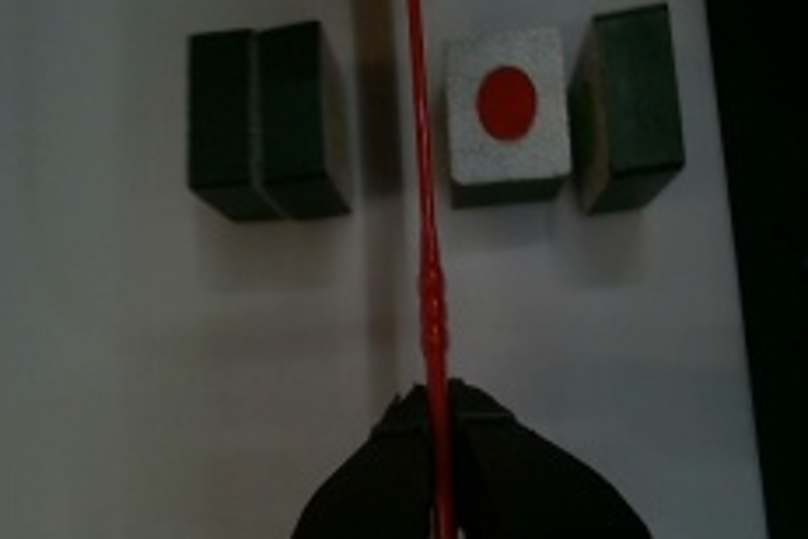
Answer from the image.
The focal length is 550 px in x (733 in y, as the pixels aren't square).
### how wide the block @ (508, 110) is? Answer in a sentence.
The span of the block @ (508, 110) from edge to edge is 35 mm.

